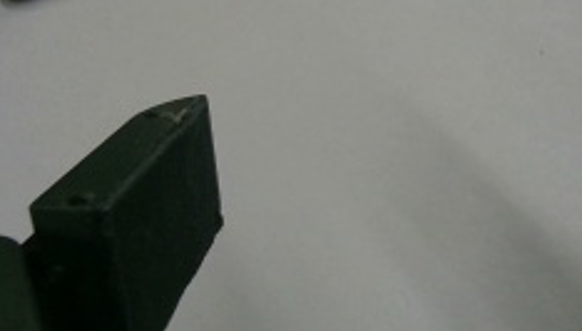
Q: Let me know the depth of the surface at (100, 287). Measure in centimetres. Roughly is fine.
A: Roughly 7 centimetres from the viewpoint.
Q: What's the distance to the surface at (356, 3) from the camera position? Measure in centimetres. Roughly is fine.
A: Maybe 20 centimetres.
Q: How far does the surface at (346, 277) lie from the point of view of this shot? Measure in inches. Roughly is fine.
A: 6 inches or so.
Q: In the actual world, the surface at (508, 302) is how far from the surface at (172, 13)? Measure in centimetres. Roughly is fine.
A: Looks like 18 centimetres.
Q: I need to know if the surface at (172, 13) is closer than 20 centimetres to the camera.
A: Nope.
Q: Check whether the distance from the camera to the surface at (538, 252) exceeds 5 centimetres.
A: Yep.
